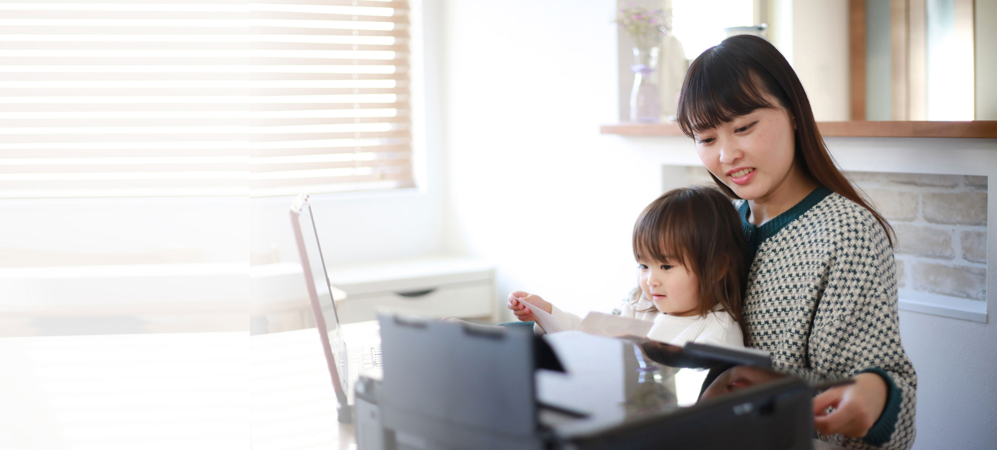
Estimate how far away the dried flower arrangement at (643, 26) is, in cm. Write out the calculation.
Edge pixels: (615, 20), (671, 20)
Physical size ≈ 15.1 cm
Apparent size = 671 − 615 = 56 px
Focal length ≈ 750 px
Distance = focal length × physical size / apparent size = 750 × 15.1 / 56 = 202.2 cm
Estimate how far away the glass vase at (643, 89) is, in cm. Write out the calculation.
Edge pixels: (645, 49), (645, 122)
Physical size ≈ 20.0 cm
Apparent size = 122 − 49 = 73 px
Distance = focal length × physical size / apparent size = 750 × 20.0 / 73 = 205.5 cm
